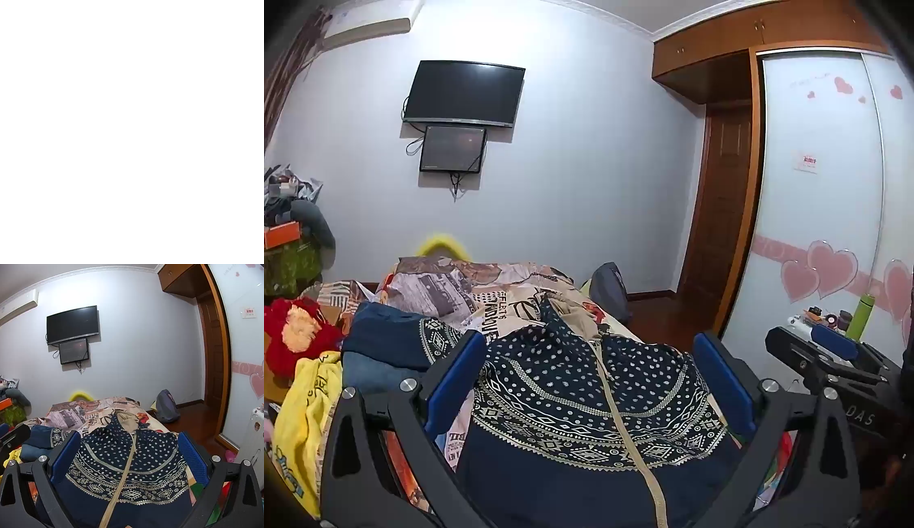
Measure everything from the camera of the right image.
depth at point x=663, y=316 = 2039 millimetres
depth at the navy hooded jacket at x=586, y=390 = 433 millimetres
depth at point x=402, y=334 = 378 millimetres
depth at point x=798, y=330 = 622 millimetres
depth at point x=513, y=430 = 283 millimetres
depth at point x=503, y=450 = 238 millimetres
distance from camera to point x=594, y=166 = 1732 millimetres
